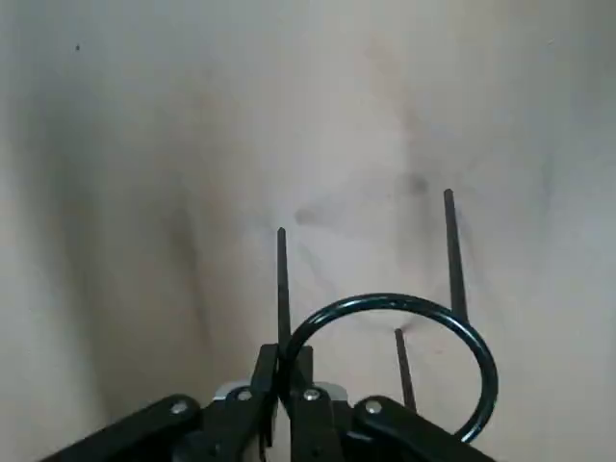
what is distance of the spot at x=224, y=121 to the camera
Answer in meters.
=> 0.267 meters
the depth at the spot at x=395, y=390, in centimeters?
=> 28.3 centimeters
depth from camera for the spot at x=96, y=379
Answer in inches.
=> 13.2 inches
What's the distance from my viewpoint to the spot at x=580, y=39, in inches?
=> 8.6 inches
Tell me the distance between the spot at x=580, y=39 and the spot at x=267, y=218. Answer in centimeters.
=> 22.4 centimeters
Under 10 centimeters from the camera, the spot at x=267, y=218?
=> no
